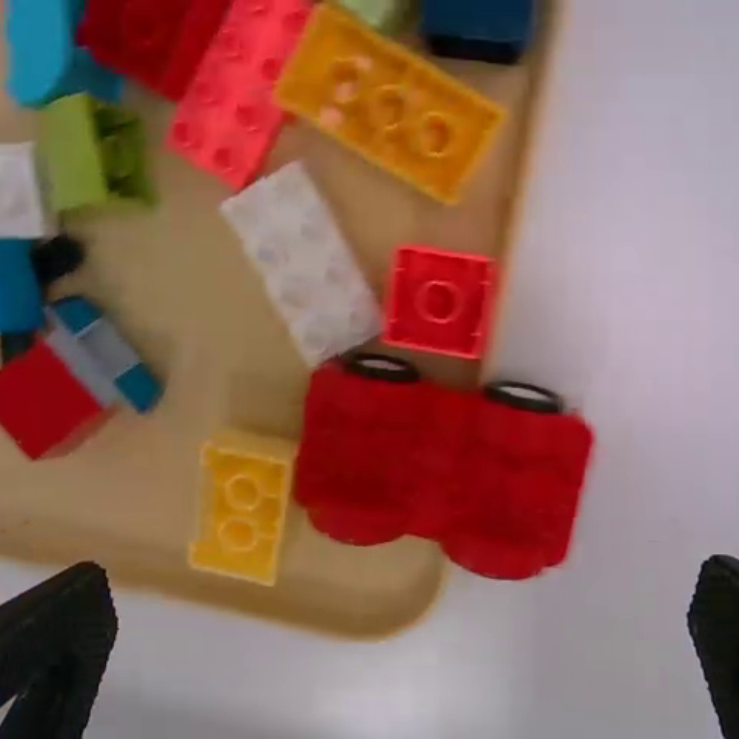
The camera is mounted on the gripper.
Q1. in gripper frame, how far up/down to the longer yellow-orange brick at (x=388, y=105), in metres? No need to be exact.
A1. 0.07 metres up

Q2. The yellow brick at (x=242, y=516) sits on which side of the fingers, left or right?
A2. Left

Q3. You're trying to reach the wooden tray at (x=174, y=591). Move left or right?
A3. Left

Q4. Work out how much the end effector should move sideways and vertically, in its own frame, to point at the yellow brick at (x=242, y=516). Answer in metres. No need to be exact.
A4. 0.06 metres left, 0.07 metres down

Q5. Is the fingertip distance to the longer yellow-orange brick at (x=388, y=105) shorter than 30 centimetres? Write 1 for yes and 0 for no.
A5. 1

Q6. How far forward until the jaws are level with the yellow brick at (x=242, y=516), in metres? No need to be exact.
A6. 0.10 metres

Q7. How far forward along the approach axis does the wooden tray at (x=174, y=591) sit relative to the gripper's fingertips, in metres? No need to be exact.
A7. 0.11 metres

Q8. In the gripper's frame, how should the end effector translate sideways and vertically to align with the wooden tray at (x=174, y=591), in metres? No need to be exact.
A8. 0.09 metres left, 0.11 metres down

